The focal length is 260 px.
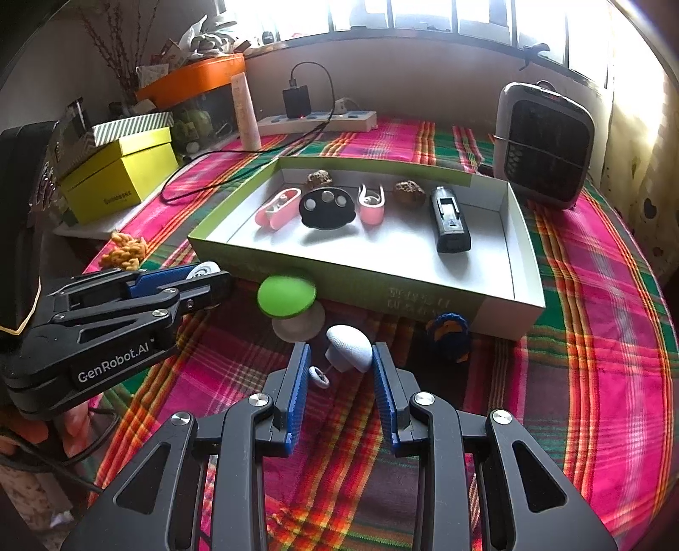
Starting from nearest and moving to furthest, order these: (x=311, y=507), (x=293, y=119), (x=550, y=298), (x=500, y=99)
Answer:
(x=311, y=507)
(x=550, y=298)
(x=500, y=99)
(x=293, y=119)

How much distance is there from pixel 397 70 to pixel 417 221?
460mm

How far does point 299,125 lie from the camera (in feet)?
1.387

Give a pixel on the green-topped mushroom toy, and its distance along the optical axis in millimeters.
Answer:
(289, 297), 136 millimeters

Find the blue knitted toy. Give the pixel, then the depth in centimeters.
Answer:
(448,335), 12.4 centimeters

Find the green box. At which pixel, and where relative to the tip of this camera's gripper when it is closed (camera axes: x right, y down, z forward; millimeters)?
[526, 271], offset (120, -44, 6)

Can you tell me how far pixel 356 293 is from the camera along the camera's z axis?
148mm

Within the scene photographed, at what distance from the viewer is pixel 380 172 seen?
0.234 meters

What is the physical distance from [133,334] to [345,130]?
0.449m

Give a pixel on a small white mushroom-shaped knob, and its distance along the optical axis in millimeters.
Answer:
(350,348), 109 millimeters

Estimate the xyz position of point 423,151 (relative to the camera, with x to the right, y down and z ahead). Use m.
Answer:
(0.122, -0.188, 0.323)

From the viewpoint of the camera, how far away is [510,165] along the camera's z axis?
21.5 cm

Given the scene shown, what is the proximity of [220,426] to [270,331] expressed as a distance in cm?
9.1

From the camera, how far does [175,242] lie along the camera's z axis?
239 mm

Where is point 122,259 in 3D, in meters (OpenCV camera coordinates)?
(-0.231, -0.027, 0.211)

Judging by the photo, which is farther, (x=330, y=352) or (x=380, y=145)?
(x=380, y=145)

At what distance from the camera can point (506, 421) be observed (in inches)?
2.37

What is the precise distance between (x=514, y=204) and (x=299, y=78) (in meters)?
0.579

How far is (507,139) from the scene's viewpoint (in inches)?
7.83

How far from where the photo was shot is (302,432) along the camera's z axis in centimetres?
11.6

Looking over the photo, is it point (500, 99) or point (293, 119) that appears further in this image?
point (293, 119)
